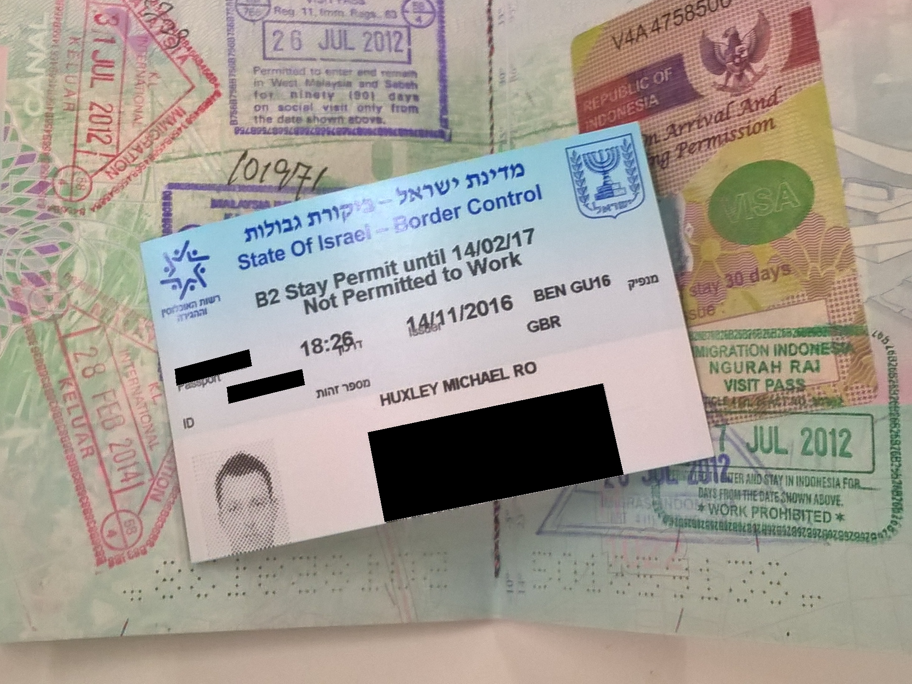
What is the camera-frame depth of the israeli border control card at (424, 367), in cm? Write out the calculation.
Opposite edges: (166, 396), (678, 288)
Actual size across the line of sight ~ 8.4 cm
Size in the image = sqrt((678 - 166)**2 + (396 - 288)**2) = 523 px
Focal length ~ 1270 px
Depth = focal length * actual size / size in the image = 1270 * 8.4 / 523 = 20.4 cm
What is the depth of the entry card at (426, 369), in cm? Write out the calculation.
Opposite edges: (165, 395), (679, 290)
Actual size across the line of sight ~ 8.4 cm
Size in the image = sqrt((679 - 165)**2 + (395 - 290)**2) = 525 px
Depth = focal length * actual size / size in the image = 1270 * 8.4 / 525 = 20.3 cm
